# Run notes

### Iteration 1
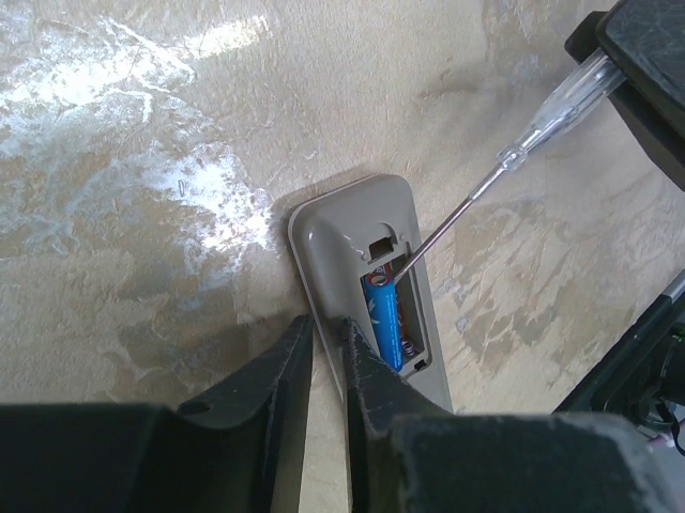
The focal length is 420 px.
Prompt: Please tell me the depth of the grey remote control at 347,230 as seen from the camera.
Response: around 13.7 cm

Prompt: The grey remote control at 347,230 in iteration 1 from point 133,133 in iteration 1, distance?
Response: around 6.9 cm


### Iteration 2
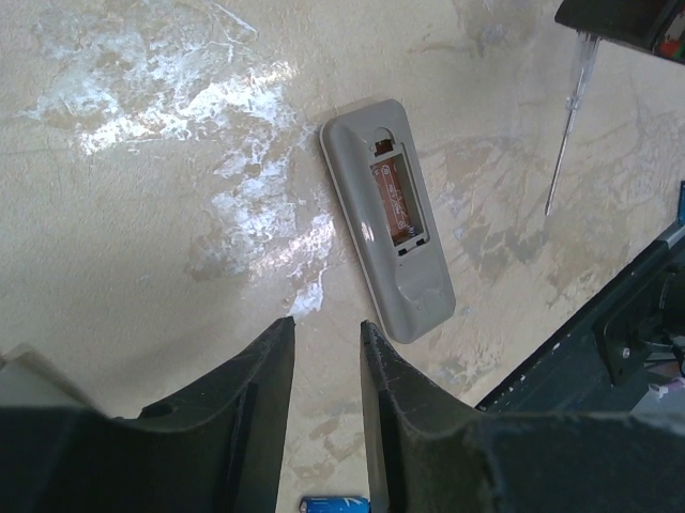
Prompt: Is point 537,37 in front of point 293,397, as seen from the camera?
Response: nope


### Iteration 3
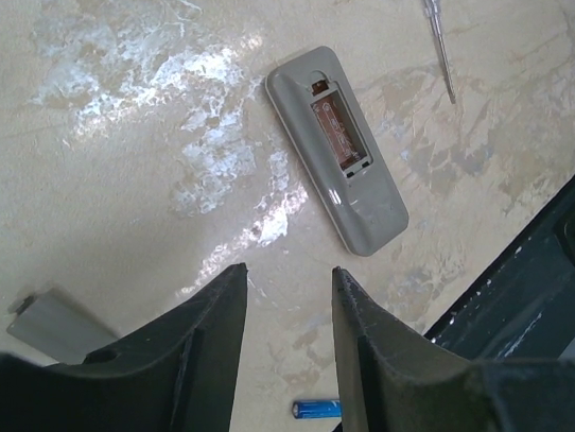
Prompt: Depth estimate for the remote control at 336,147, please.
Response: around 25.2 cm

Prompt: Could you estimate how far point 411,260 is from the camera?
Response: around 30.2 cm

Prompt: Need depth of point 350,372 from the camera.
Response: around 8.4 cm

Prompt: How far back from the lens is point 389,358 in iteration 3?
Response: around 7.1 cm

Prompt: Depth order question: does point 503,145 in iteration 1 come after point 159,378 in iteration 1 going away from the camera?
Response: yep

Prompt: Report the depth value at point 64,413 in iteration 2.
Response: around 3.3 cm

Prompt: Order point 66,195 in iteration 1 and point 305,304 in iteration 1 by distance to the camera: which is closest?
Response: point 66,195 in iteration 1

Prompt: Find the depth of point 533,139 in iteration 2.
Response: around 29.4 cm

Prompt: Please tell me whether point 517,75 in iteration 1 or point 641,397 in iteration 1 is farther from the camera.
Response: point 641,397 in iteration 1

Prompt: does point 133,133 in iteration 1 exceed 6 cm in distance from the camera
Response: yep

